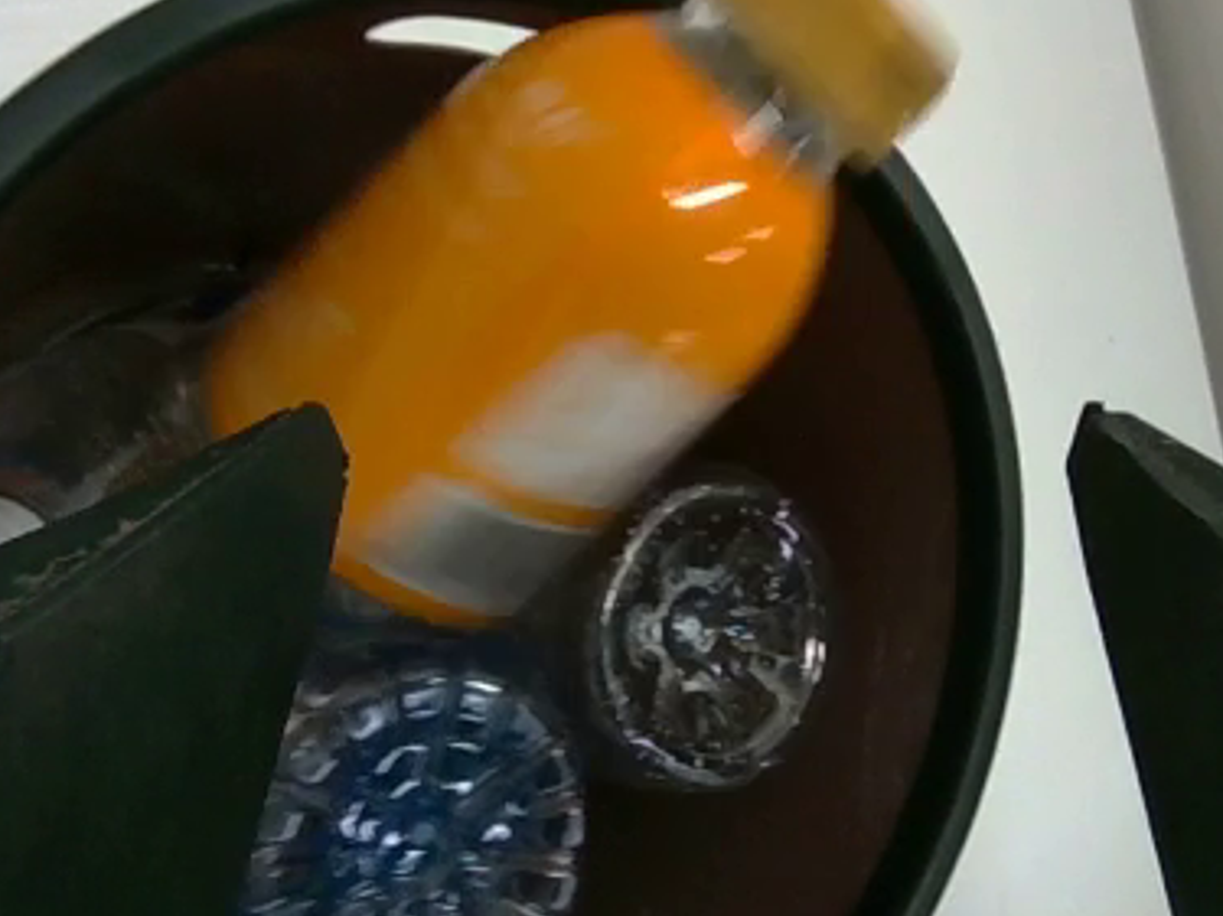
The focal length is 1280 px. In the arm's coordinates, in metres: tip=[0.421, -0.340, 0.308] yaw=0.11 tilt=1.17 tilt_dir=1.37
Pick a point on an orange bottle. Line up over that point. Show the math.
Orange bottle: at (536, 295)
Going straight down, the gripper lands at: (495, 459)
Offset right in the picture ~ -0.001 m
Offset up in the picture ~ 0.023 m
Picture right, in the arm's axes = (cos(yaw), sin(yaw)) = (cos(0.11), sin(0.11)) = (0.994, 0.110)
Picture up, in the arm's axes = (-sin(yaw), cos(yaw)) = (-0.110, 0.994)
Move = offset right * picture right + offset up * picture up = -0.001 * (0.994, 0.110) + 0.023 * (-0.110, 0.994) = (-0.004, 0.023) m
Target = tip + move = (0.421, -0.340) + (-0.004, 0.023) = (0.417, -0.317) m
Length of the move = sqrt((-0.004)**2 + 0.023**2) = 0.023 m
Lined up before the move (within 0.02 m)? 0.023 >= 0.02, so no
